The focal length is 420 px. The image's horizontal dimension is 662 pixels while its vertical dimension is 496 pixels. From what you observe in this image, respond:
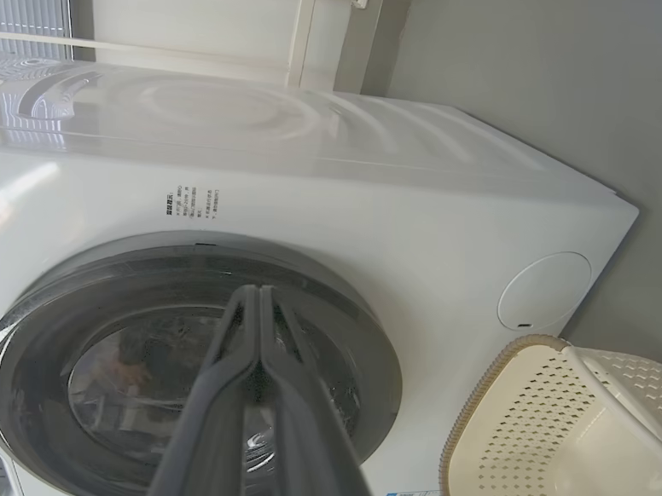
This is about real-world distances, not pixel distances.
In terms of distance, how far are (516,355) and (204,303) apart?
0.313 m

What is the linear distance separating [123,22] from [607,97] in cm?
98.0

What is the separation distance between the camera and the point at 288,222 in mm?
374

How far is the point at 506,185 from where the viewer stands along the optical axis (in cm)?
44.1

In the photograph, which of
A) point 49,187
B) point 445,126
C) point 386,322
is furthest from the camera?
point 445,126

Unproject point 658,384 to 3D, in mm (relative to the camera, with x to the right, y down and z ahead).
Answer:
(266, 112, 396)

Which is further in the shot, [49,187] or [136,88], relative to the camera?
[136,88]

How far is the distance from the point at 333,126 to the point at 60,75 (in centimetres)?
37.4

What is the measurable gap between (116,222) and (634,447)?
554 millimetres

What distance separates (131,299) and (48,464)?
276 mm

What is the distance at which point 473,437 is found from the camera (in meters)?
0.527

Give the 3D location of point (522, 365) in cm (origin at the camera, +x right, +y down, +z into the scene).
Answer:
(19.1, 11.8, 47.2)

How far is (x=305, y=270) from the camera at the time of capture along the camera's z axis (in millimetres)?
375

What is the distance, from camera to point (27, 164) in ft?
0.969

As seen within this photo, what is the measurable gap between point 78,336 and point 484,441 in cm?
46.5

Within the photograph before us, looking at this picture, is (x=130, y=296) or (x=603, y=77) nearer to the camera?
(x=130, y=296)

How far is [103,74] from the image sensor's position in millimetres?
542

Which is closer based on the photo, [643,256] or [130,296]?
[130,296]

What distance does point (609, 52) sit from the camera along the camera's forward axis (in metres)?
0.513

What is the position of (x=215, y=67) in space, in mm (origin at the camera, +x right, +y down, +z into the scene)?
(-292, -467, 1029)

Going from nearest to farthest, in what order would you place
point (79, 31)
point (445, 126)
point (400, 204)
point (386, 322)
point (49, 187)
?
1. point (49, 187)
2. point (400, 204)
3. point (386, 322)
4. point (445, 126)
5. point (79, 31)

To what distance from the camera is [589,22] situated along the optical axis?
1.767 ft

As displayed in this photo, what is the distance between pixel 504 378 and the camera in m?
0.484
